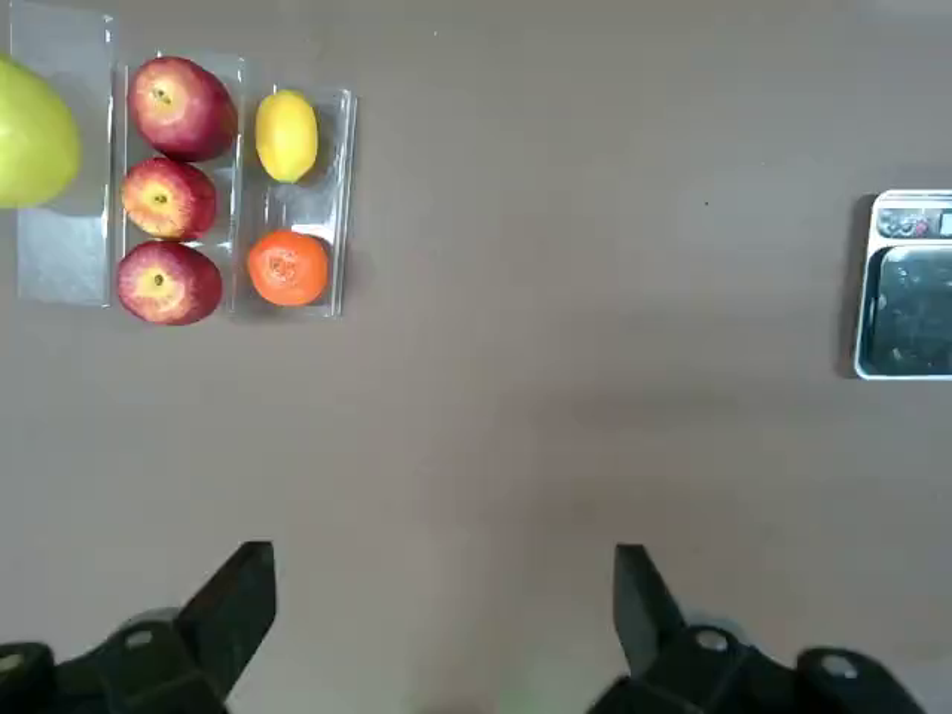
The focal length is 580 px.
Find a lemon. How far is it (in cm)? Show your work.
Pixel: (286, 122)
Opposite edges: (287, 89), (287, 182)
Size in pixels = 182 - 89 = 93 px
Physical size ≈ 8.3 cm
Distance from the camera = focal length × physical size / size in pixels = 580 × 8.3 / 93 = 51.8 cm
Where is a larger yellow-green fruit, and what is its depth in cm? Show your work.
Pixel: (40, 152)
Opposite edges: (40, 78), (40, 203)
Size in pixels = 203 - 78 = 125 px
Physical size ≈ 9.0 cm
Distance from the camera = focal length × physical size / size in pixels = 580 × 9.0 / 125 = 41.8 cm
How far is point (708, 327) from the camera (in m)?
0.645
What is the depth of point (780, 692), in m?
0.091
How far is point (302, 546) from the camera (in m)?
0.684
